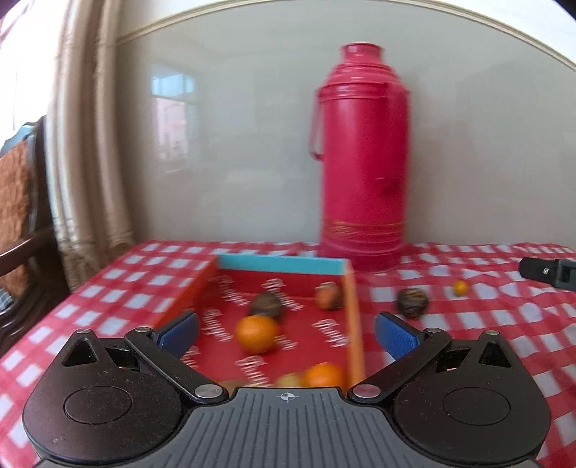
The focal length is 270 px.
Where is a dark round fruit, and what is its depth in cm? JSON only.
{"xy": [267, 304], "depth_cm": 28.8}
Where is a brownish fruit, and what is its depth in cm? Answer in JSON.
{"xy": [328, 296], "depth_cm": 31.2}
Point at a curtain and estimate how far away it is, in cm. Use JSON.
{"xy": [83, 144], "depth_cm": 44.5}
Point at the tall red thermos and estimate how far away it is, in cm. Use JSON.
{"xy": [362, 158], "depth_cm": 34.9}
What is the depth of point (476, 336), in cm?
24.5
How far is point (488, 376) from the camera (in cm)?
5.5
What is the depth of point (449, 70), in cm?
38.9
